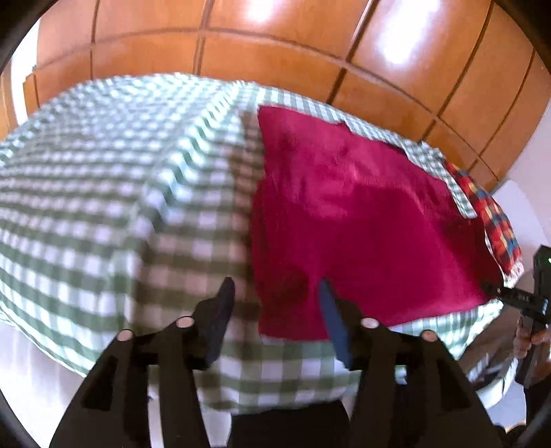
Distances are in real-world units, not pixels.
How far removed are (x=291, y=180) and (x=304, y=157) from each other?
0.128 ft

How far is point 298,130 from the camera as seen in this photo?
23.6 centimetres

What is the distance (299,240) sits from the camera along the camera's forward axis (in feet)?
0.48

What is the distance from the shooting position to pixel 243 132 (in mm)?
272

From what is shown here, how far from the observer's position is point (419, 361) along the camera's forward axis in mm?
53

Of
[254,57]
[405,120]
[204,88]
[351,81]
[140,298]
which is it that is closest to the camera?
[140,298]

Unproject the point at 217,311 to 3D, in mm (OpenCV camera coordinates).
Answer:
(-25, 35, 85)

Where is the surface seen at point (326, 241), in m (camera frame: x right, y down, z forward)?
(0.038, 0.008, 0.155)

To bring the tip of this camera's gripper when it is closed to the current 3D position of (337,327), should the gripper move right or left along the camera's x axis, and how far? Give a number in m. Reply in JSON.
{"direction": "right", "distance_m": 0.028}

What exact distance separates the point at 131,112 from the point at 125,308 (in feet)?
1.08

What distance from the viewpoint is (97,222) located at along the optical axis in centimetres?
13.4

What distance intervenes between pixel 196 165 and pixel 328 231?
0.491 feet

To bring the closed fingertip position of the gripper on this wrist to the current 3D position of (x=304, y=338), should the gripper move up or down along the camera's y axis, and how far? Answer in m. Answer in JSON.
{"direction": "down", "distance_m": 0.032}

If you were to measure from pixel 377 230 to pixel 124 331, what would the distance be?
7.39 inches

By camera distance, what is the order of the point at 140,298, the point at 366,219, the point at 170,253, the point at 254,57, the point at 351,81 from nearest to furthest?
the point at 140,298 → the point at 170,253 → the point at 366,219 → the point at 254,57 → the point at 351,81

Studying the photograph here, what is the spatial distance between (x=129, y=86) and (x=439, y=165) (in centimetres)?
86.9

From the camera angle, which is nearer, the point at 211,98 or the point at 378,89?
the point at 211,98

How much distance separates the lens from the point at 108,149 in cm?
19.5

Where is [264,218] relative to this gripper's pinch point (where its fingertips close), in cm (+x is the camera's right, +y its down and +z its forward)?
(-0.8, -4.4, 2.8)

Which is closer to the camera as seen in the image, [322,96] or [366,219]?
[366,219]

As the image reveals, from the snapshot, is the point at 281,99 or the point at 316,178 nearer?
the point at 316,178

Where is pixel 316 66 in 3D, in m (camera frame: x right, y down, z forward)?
(0.109, -0.432, 0.424)

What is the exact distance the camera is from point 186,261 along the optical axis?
0.464 ft

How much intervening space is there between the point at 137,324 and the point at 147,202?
3.51 inches

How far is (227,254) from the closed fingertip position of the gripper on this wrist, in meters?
0.05

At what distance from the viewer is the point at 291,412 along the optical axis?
0.10m

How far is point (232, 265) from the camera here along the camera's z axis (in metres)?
0.15
